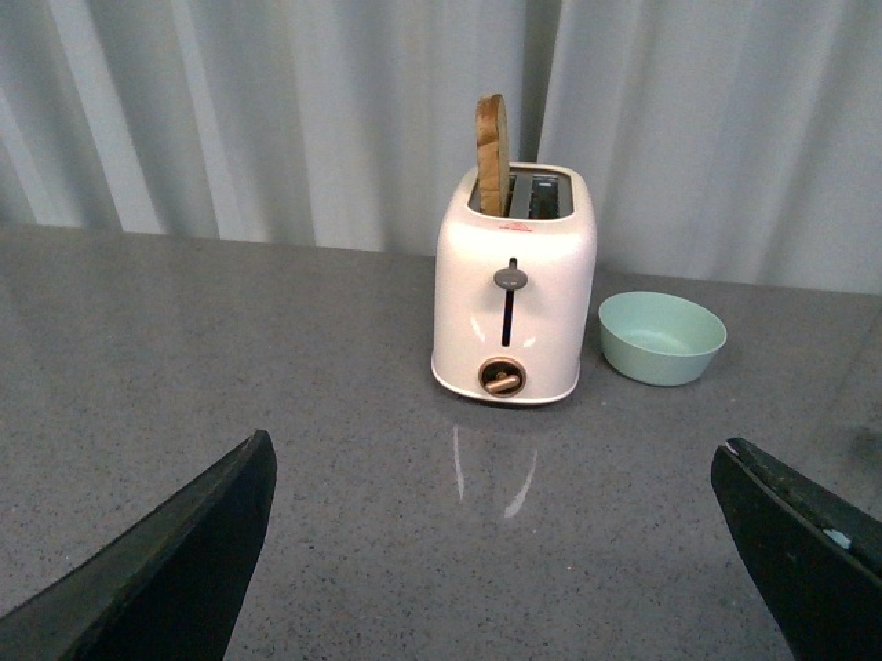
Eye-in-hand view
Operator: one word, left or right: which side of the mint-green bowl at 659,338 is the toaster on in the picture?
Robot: Left
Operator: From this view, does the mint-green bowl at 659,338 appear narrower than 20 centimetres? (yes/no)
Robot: Yes
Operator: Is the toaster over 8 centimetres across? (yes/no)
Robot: Yes
